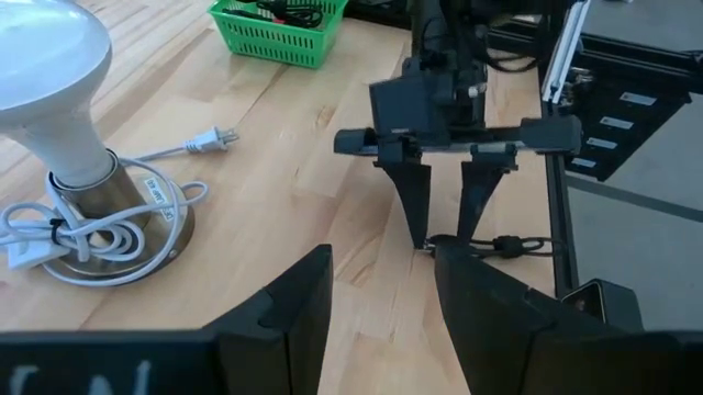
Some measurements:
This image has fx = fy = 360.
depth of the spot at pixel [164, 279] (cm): 27.0
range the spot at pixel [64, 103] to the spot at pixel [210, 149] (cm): 20.1
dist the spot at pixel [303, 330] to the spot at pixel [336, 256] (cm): 22.8
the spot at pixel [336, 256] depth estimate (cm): 29.6
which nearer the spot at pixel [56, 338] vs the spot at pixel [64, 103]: spot at pixel [56, 338]
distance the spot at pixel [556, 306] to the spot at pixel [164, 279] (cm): 27.7
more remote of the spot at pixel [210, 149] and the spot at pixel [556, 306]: spot at pixel [210, 149]
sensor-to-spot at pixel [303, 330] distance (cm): 6.9
